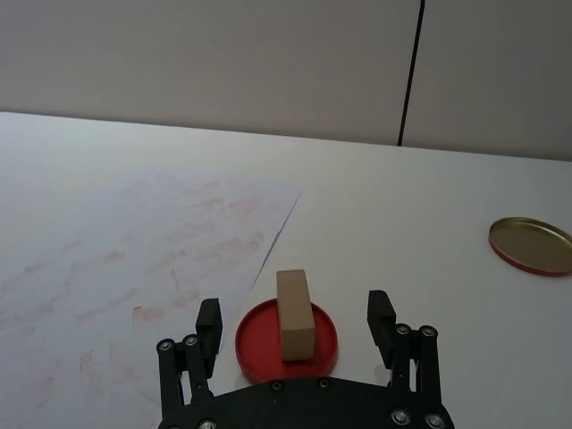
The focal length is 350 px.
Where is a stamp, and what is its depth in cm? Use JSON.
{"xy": [293, 313], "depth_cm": 19.9}
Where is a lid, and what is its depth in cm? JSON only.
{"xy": [530, 246], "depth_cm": 28.3}
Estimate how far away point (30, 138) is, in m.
0.485
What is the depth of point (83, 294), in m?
0.268
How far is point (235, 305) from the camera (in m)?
0.256
